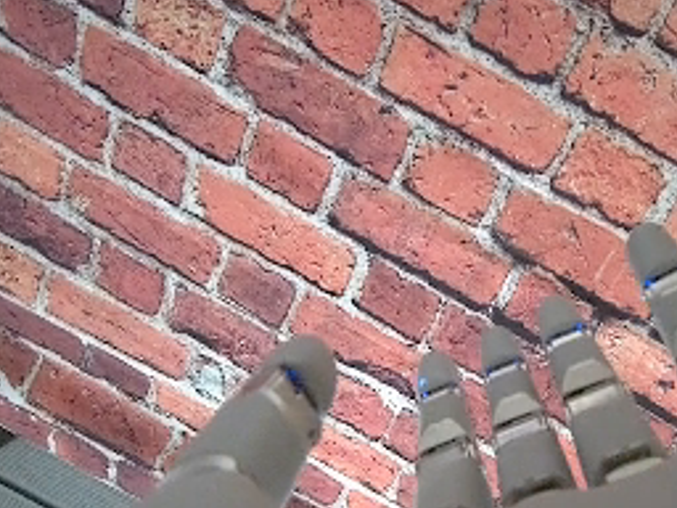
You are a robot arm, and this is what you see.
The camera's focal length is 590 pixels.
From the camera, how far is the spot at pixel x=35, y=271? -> ~79.4 centimeters
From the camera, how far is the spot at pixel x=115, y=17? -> ~66.5 centimeters
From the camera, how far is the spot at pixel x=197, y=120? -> ~66.1 centimeters
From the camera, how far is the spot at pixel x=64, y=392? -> ~84.0 centimeters
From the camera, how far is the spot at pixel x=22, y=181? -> ~76.1 centimeters
